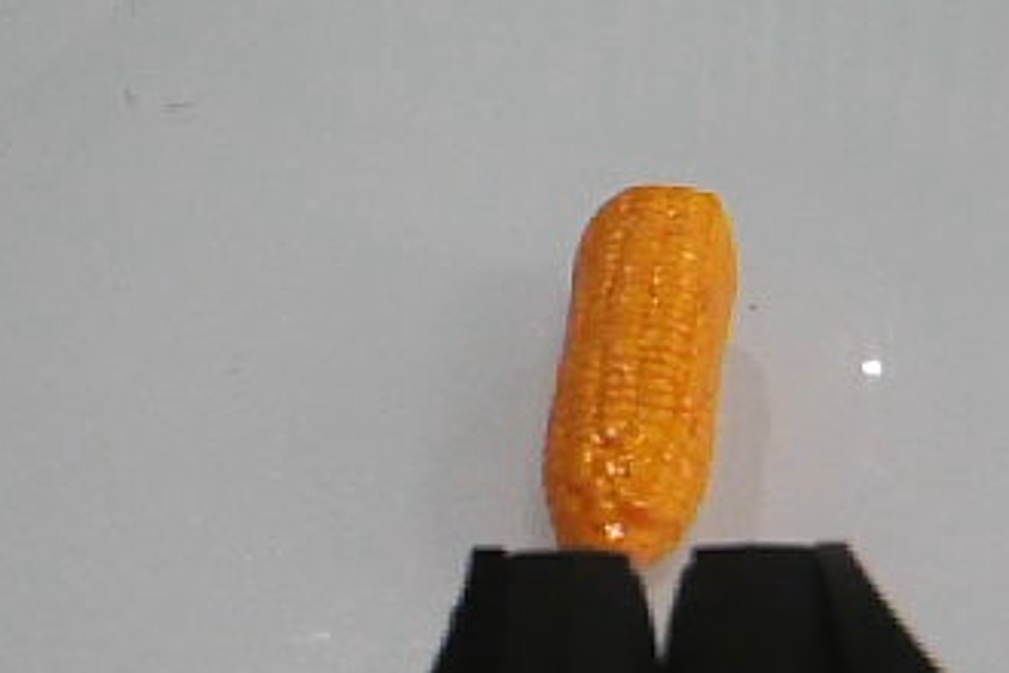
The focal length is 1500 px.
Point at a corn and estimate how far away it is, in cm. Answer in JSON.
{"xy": [631, 429], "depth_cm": 33.9}
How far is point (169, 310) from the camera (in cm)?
44.0
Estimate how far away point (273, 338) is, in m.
0.428
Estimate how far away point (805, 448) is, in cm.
38.7
